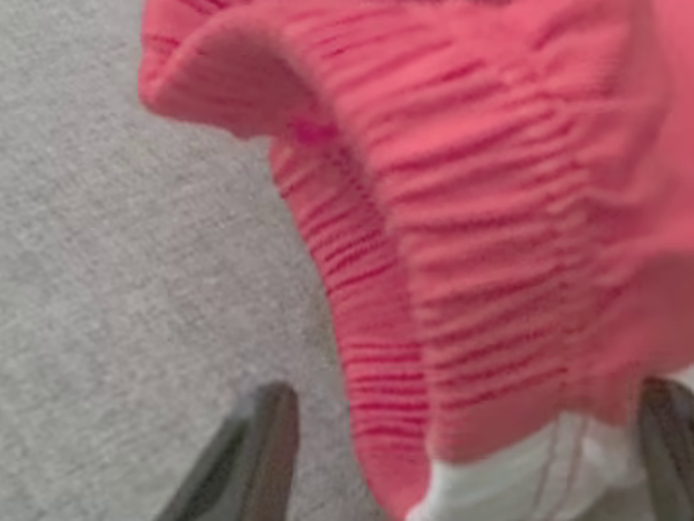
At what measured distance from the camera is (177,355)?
13.1 centimetres

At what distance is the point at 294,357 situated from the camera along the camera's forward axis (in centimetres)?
13.1

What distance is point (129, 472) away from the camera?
116 mm

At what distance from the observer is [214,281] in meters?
0.143

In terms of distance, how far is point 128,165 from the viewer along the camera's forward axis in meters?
0.166

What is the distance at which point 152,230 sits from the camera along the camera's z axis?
15.2cm

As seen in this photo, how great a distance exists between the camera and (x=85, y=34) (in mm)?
202

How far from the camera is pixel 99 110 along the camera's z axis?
0.179 metres

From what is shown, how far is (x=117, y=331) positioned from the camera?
13.5 cm
